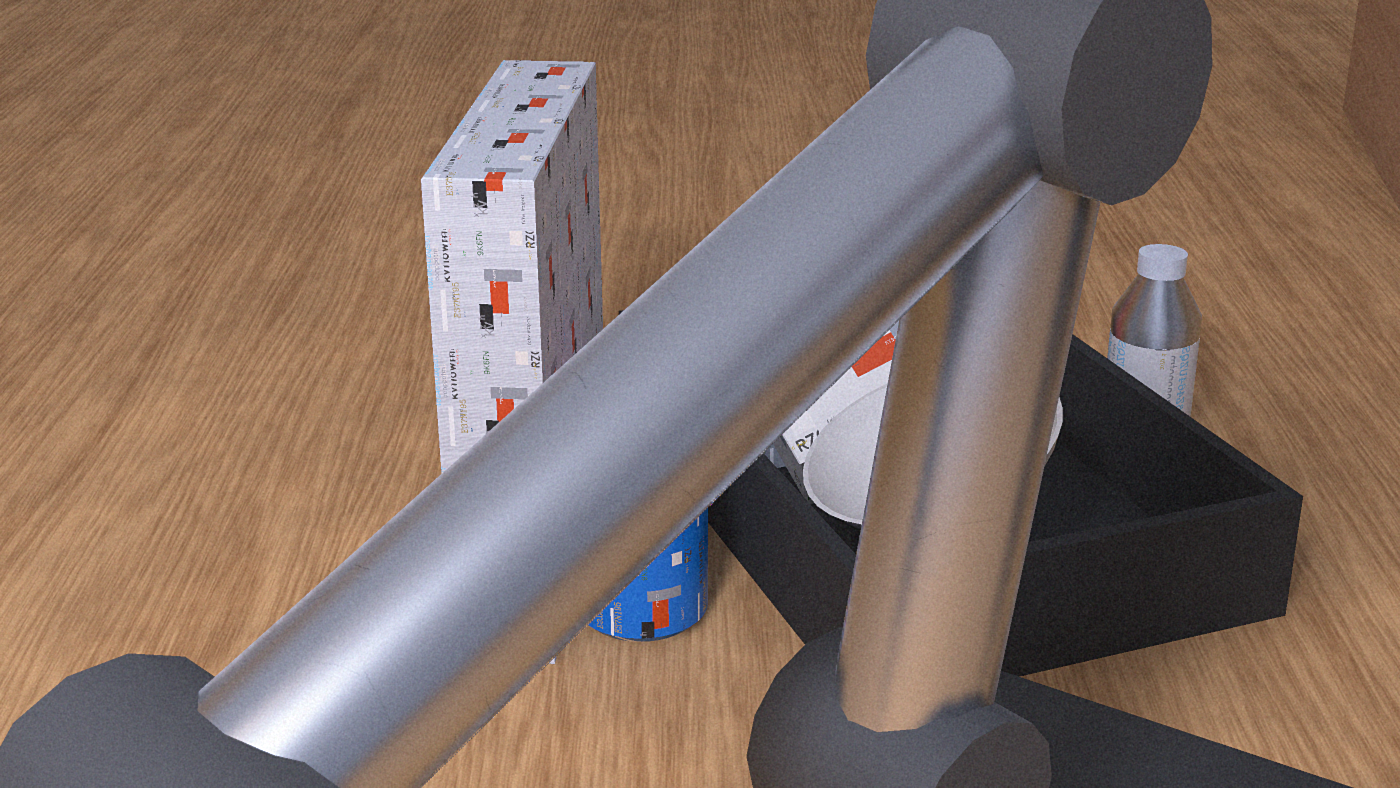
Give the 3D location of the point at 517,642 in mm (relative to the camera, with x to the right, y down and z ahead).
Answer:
(-44, 59, 451)

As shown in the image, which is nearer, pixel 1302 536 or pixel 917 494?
pixel 917 494

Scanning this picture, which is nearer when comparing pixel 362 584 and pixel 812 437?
pixel 362 584

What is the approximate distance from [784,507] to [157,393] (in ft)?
1.711

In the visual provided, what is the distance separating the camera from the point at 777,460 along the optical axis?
119.6 cm

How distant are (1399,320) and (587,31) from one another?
1.105 meters

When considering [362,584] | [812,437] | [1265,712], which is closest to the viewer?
[362,584]

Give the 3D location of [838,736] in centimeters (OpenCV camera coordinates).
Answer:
(4.5, 11.1, 61.2)

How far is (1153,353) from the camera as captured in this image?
1.179 meters

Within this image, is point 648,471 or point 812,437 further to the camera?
point 812,437

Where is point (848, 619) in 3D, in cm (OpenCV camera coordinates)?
(4.8, 7.3, 61.3)

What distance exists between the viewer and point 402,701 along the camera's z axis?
434mm

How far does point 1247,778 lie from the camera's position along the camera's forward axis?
833 mm

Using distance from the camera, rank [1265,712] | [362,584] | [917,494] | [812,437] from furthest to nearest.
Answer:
[812,437] → [1265,712] → [917,494] → [362,584]

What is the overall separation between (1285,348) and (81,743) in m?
1.113

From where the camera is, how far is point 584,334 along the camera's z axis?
1070 millimetres

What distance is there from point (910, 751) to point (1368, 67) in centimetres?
140.0

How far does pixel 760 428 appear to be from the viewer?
0.488 meters

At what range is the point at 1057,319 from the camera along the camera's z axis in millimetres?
566

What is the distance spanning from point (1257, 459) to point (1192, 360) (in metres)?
0.084

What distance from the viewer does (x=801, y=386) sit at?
1.619 feet

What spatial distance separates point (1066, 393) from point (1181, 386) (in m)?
0.072

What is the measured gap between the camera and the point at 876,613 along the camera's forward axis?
0.598 m
